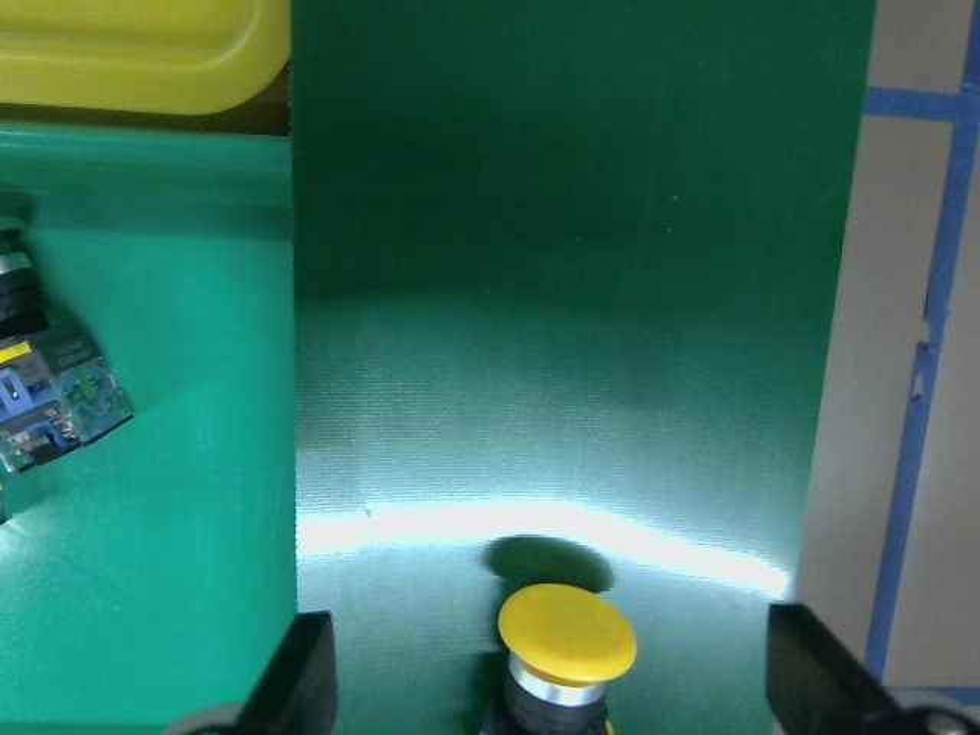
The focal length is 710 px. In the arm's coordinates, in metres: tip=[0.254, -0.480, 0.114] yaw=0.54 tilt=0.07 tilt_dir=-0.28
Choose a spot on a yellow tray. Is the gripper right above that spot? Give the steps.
Yellow tray: pixel (186, 57)
Where the gripper would land: (526, 539)
Error right in the picture ~ -0.101 m
Error up in the picture ~ 0.146 m
Picture right, in the arm's axes = (cos(yaw), sin(yaw)) = (cos(0.54), sin(0.54)) = (0.858, 0.514)
Picture up, in the arm's axes = (-sin(yaw), cos(yaw)) = (-0.514, 0.858)
Move = error right * picture right + error up * picture up = -0.101 * (0.858, 0.514) + 0.146 * (-0.514, 0.858) = (-0.162, 0.073) m
Target = tip + move = (0.254, -0.480) + (-0.162, 0.073) = (0.092, -0.407) m
Distance to move = sqrt((-0.162)**2 + 0.073**2) = 0.178 m
Lined up (within 0.02 m)? 0.178 >= 0.02, so no
